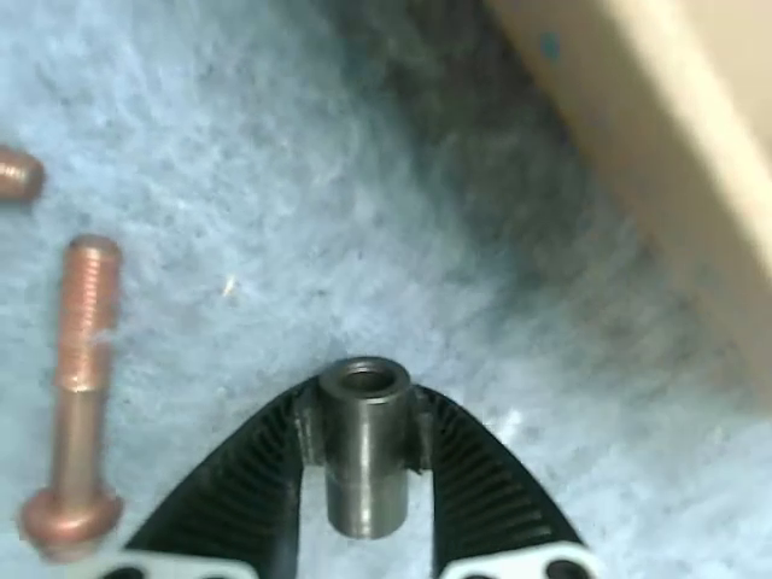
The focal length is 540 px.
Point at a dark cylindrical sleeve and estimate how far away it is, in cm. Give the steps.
Pixel: (366, 469)
Opposite edges: (365, 358), (365, 537)
Apparent size = 537 - 358 = 179 px
Actual size ~ 3.5 cm
Depth = focal length * actual size / apparent size = 540 * 3.5 / 179 = 10.6 cm
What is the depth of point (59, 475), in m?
0.12
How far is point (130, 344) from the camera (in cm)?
11.5
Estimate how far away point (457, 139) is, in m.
0.10
